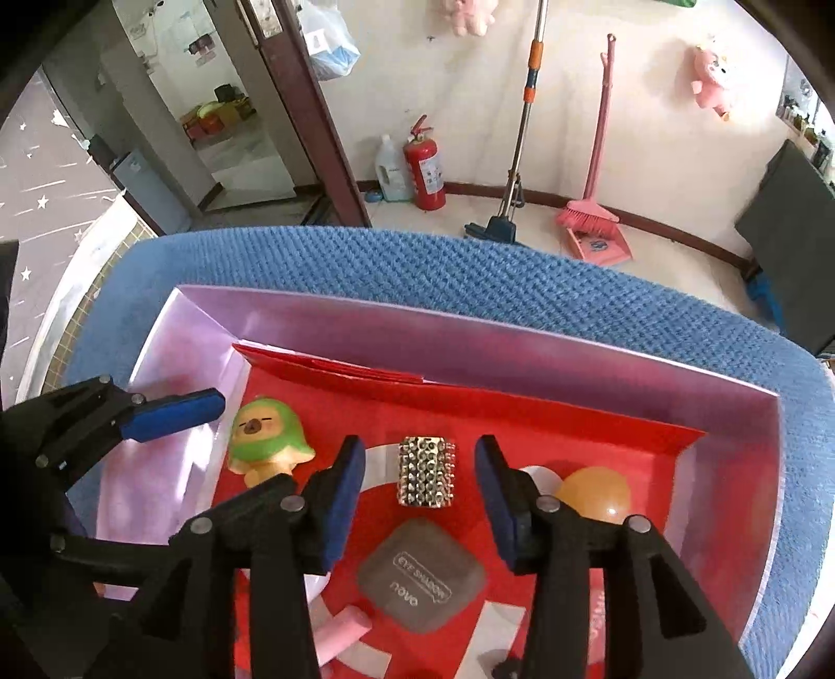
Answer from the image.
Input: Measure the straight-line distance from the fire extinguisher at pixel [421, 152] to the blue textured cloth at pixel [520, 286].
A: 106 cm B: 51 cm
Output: A: 106 cm
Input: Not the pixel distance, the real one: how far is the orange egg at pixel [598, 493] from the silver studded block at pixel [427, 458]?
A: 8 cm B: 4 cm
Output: A: 8 cm
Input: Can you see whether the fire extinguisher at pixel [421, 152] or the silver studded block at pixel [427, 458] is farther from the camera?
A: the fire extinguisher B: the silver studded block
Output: A: the fire extinguisher
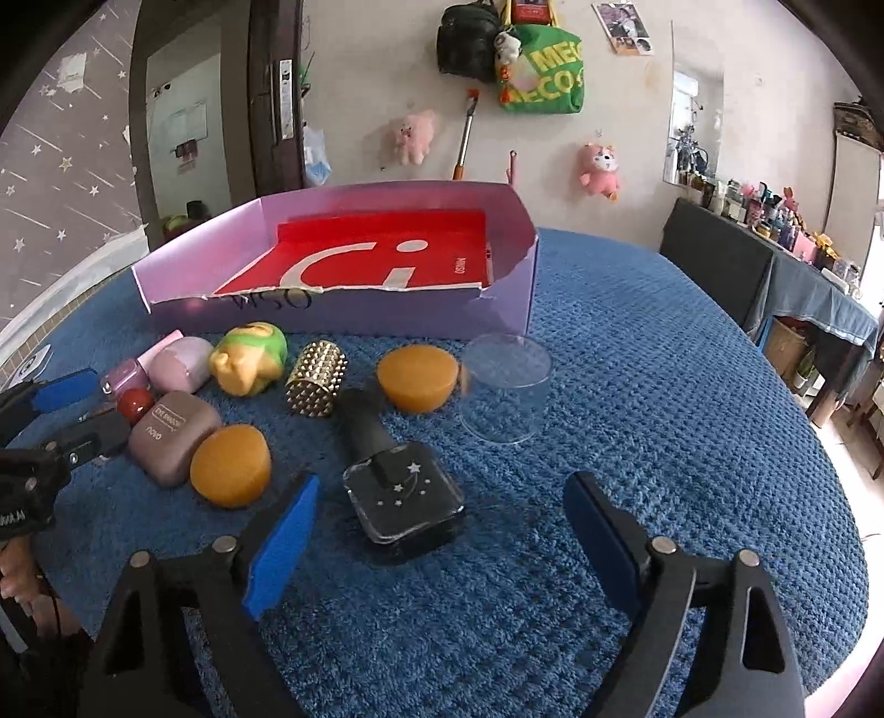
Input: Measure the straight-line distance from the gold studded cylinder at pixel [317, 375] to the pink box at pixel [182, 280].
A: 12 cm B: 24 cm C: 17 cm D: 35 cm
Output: B: 24 cm
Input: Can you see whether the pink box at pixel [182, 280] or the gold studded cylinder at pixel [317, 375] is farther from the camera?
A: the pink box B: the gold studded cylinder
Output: A: the pink box
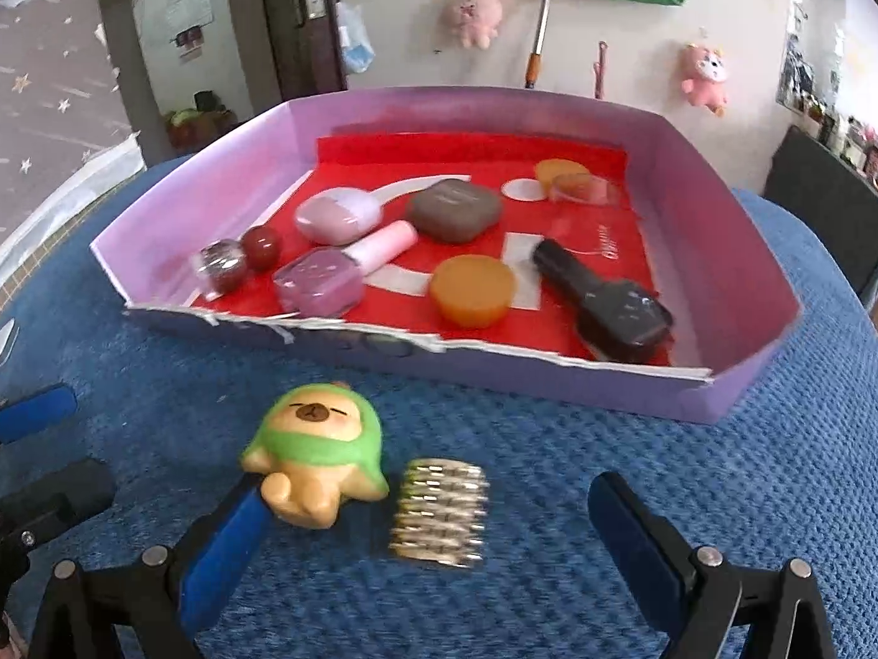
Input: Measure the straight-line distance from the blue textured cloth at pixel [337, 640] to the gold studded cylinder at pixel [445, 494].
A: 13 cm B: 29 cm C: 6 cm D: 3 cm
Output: C: 6 cm
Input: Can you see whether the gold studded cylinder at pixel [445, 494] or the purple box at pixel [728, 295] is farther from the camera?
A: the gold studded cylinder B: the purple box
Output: B: the purple box
